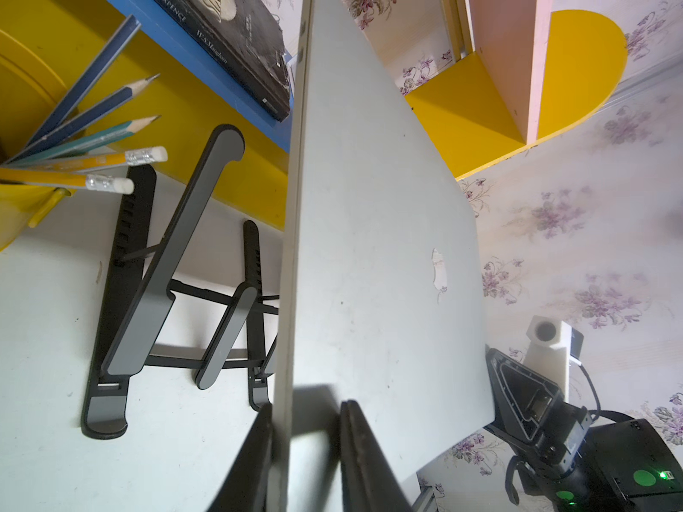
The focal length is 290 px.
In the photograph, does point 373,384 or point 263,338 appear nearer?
point 373,384

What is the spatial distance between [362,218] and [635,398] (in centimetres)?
84.8

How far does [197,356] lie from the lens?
0.295 m

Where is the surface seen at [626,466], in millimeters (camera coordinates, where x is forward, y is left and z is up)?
(311, -272, -191)

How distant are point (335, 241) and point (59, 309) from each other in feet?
0.809

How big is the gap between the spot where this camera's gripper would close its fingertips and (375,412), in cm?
2.9

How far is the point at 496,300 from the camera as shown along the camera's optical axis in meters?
0.805

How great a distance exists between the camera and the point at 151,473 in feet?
0.749

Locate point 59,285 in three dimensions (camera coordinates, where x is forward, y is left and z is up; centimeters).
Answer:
(21.0, 22.9, -2.2)

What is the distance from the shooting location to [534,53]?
0.311m

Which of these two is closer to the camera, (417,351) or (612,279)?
(417,351)

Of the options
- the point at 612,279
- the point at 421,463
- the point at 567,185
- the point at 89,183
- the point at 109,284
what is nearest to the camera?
the point at 89,183

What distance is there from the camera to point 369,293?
121mm

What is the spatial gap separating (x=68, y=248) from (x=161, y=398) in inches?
5.88

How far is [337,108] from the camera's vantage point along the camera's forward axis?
0.123 meters

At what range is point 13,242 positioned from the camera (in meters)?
0.192

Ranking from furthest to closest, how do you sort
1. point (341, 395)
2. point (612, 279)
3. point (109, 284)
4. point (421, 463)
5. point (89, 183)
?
1. point (612, 279)
2. point (109, 284)
3. point (421, 463)
4. point (89, 183)
5. point (341, 395)

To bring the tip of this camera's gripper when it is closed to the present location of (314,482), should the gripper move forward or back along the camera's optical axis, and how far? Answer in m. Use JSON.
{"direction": "back", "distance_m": 0.022}

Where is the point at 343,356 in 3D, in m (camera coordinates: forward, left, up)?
(0.100, 0.000, -0.032)

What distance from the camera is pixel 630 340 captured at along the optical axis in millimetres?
684

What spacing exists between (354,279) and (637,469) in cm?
38.2

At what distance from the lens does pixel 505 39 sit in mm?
370

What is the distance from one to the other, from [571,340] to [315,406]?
0.371 metres

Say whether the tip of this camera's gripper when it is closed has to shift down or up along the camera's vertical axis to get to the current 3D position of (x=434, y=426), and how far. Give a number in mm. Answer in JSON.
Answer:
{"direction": "down", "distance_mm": 36}

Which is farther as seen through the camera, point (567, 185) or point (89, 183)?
point (567, 185)

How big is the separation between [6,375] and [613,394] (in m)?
0.963

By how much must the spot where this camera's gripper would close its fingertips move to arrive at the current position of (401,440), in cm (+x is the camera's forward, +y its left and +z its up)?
(3.3, -3.6, -2.5)
